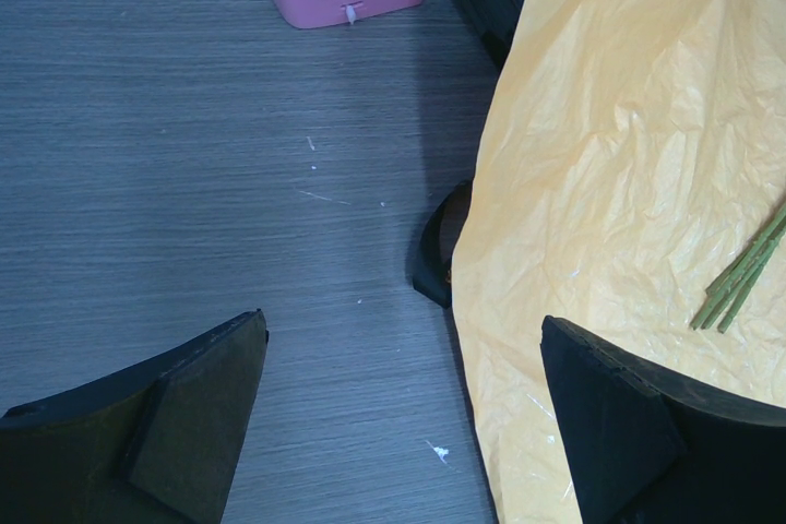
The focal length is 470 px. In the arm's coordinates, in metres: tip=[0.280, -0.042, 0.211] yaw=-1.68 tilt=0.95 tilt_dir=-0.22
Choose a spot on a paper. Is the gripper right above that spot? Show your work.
Paper: pixel (669, 98)
Spot straight below the gripper: (364, 307)
Gap right in the image ≈ 0.223 m
Gap up in the image ≈ 0.154 m
Image right, in the arm's axes = (cos(yaw), sin(yaw)) = (cos(-1.68), sin(-1.68)) = (-0.109, -0.994)
Image up, in the arm's axes = (-sin(yaw), cos(yaw)) = (0.994, -0.109)
Move = gap right · image right + gap up · image up = 0.223 · (-0.109, -0.994) + 0.154 · (0.994, -0.109) = (0.129, -0.238) m
New position = tip + move = (0.280, -0.042) + (0.129, -0.238) = (0.409, -0.280) m
Distance to move = √(0.129² + (-0.238)²) = 0.271 m
Lined up (within 0.02 m)? 0.271 ≥ 0.02, so no
